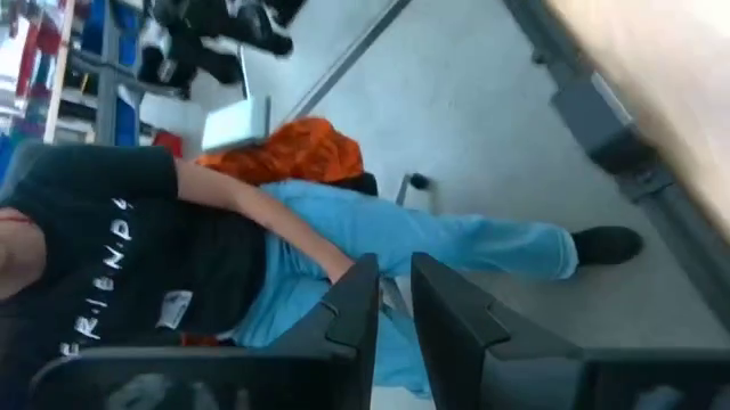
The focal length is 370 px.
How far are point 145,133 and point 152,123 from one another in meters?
0.16

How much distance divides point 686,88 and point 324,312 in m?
0.25

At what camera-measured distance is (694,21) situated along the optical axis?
0.683 ft

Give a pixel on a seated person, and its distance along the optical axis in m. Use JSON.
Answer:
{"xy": [138, 268], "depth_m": 0.397}

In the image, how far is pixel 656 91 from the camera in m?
0.22

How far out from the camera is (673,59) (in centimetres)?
21.2

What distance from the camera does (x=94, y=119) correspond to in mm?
3142

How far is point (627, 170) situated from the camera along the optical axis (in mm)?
208

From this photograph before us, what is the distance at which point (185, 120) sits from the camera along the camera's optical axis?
11.757ft

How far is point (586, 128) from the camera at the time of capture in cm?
18.9

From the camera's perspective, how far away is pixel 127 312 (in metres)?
0.39

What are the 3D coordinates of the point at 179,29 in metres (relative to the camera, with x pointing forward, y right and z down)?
(0.396, -0.198, -0.190)

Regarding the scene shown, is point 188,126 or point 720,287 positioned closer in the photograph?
point 720,287

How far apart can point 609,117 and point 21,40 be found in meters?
4.11

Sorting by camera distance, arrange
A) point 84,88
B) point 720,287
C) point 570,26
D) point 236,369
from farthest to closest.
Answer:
point 84,88 → point 570,26 → point 720,287 → point 236,369

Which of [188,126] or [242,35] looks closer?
[242,35]

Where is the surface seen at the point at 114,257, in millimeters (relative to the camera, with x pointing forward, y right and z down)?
(385, -262, 56)

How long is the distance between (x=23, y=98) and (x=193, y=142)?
1.18 m
